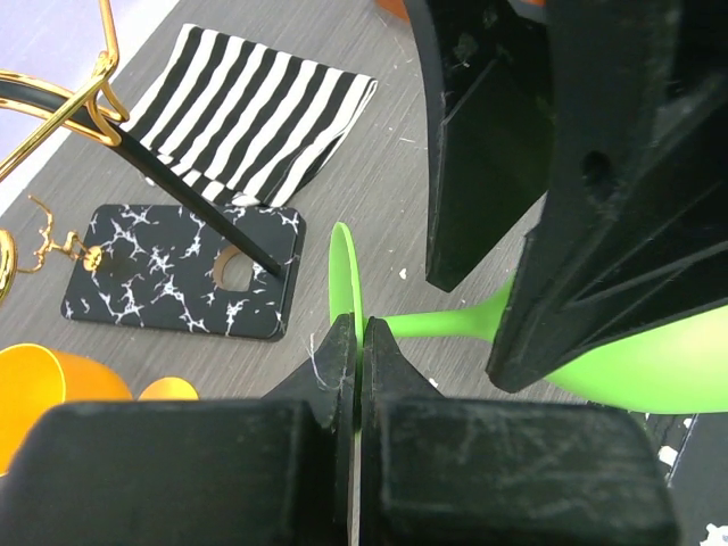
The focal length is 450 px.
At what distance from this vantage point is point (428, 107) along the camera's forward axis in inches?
5.34

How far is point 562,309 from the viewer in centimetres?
10.5

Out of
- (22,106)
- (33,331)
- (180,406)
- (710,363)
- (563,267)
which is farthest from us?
(33,331)

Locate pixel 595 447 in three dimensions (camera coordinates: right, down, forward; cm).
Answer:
(1.7, 1.3, 3.2)

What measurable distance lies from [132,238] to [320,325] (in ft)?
0.796

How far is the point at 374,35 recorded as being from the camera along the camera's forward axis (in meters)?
0.543

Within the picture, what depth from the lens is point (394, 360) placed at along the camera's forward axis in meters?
0.103

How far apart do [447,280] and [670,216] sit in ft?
0.269

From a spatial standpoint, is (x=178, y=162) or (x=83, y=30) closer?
(x=178, y=162)

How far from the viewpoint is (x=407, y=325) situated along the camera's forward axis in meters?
0.155

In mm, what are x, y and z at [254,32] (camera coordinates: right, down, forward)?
(-147, -324, 590)

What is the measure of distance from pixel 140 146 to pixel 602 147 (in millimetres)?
248

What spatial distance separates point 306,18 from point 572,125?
60.1cm

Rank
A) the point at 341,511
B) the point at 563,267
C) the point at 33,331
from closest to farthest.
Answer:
the point at 341,511 → the point at 563,267 → the point at 33,331

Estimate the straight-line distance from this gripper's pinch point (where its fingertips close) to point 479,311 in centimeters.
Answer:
4.5

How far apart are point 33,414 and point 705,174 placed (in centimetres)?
41.4

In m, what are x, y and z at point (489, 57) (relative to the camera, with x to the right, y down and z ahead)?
(0.034, -0.059, 0.119)

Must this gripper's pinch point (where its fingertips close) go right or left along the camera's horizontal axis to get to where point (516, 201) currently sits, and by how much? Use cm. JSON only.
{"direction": "right", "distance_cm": 5.5}

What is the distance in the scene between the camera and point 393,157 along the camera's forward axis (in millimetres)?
479

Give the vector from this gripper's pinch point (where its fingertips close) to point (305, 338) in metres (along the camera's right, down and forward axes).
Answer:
(-0.055, 0.044, 0.282)

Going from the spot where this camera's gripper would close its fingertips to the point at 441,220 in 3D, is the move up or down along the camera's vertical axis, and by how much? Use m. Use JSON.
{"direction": "up", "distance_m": 0.035}

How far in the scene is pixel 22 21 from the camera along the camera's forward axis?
530mm

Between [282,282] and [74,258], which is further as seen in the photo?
[74,258]

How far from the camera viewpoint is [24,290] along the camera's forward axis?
1.733 ft

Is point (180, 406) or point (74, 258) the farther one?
point (74, 258)

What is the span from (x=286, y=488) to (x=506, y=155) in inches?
5.07

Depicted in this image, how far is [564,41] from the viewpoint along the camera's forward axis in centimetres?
6.5
